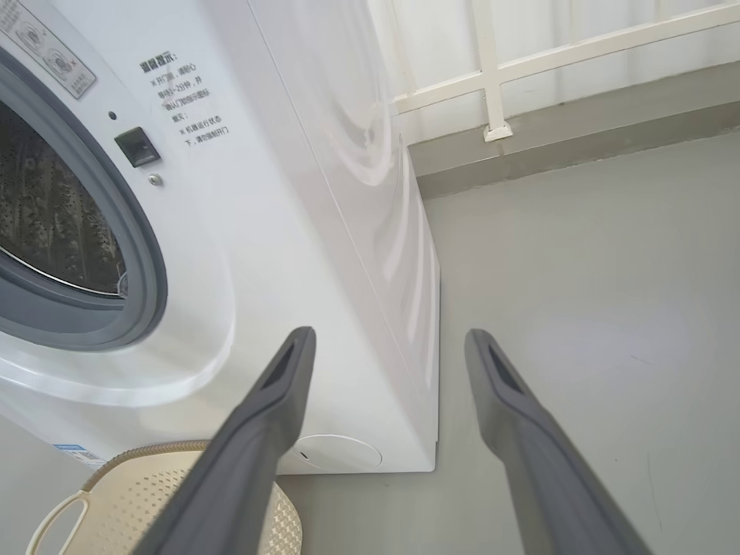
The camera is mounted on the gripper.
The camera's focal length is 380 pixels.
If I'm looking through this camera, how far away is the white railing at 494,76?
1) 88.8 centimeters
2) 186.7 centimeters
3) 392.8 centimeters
1)
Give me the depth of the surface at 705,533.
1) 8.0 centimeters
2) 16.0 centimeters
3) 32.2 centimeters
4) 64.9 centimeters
3)
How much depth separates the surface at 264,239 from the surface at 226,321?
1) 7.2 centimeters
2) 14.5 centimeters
1)
